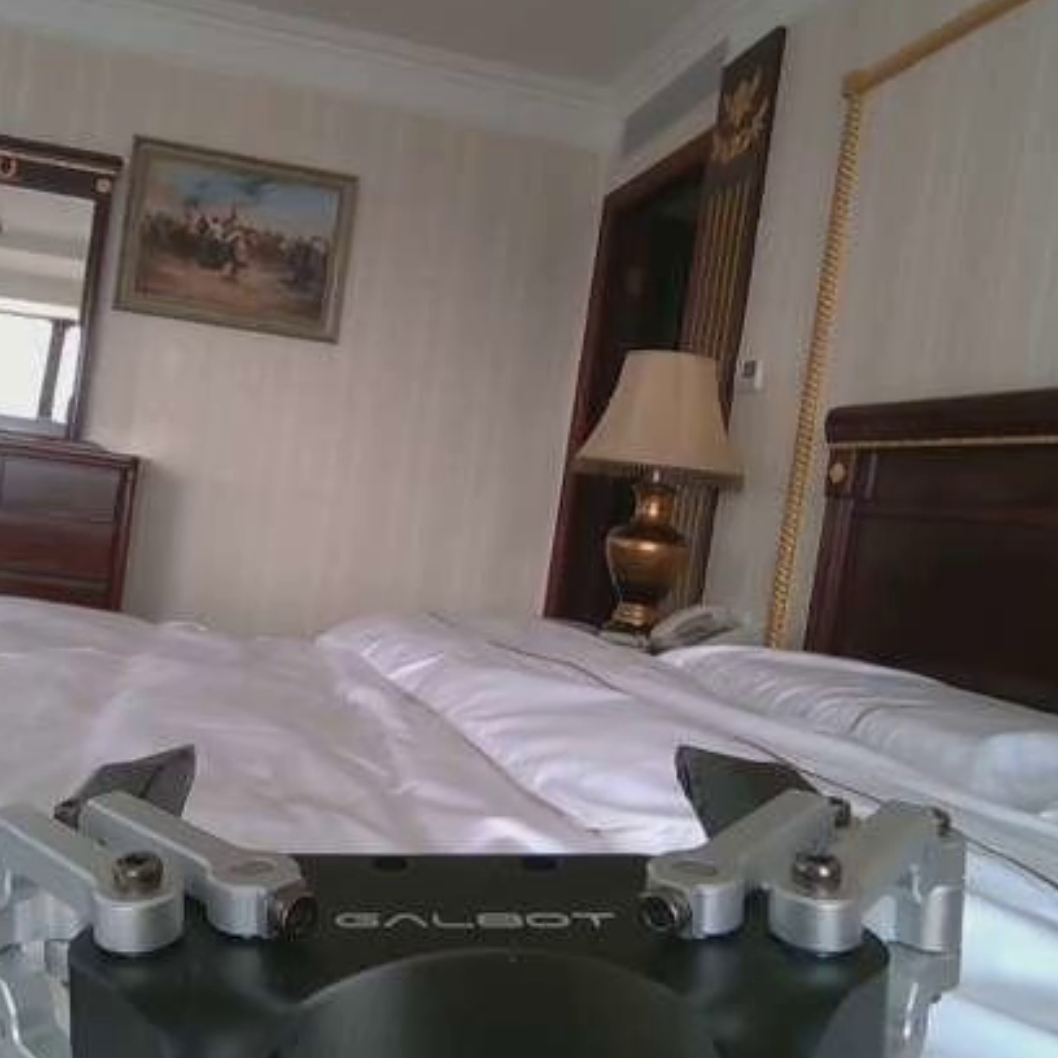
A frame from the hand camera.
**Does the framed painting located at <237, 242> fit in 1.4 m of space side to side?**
yes

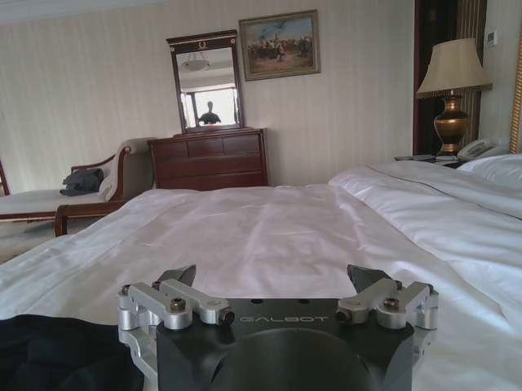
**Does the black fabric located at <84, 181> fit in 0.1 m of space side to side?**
no

